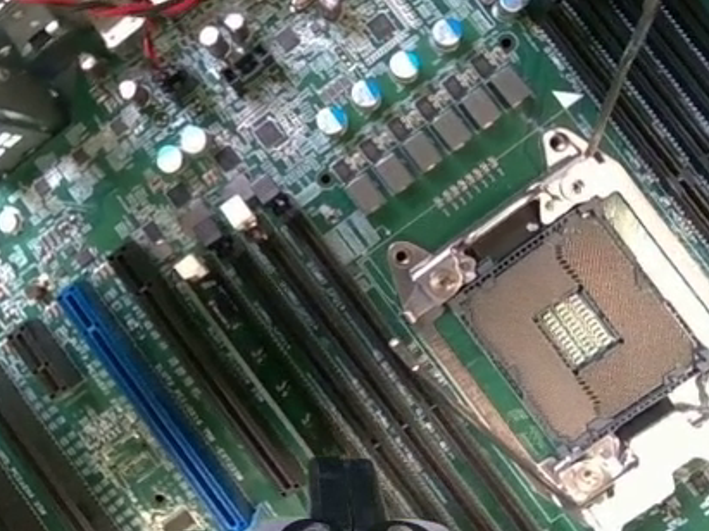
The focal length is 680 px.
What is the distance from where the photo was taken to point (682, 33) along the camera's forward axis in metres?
0.20

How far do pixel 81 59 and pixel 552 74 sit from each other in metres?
0.14

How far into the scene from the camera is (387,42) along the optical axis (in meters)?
0.20

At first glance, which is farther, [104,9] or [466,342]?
[466,342]

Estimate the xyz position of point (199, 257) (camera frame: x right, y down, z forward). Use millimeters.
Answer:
(-48, -2, 205)

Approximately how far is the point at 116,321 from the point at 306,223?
0.07 meters

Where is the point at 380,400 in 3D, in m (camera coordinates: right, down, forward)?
(0.007, 0.040, 0.207)

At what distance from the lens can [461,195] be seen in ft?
0.68

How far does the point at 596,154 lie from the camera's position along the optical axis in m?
0.20

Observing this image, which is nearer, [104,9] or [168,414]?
[104,9]

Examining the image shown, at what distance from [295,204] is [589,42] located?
0.319 ft

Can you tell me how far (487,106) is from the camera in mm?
197

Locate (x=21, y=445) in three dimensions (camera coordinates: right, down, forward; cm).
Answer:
(-10.3, 5.6, 20.4)

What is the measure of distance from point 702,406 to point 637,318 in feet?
0.10

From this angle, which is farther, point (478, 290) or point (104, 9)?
point (478, 290)

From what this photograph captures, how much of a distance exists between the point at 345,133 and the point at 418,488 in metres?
0.11

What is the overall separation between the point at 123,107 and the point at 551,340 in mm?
148

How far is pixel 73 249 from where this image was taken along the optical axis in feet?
0.68

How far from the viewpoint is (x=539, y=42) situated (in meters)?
0.20

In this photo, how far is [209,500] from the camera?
0.668 feet

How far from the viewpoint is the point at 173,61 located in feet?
0.67
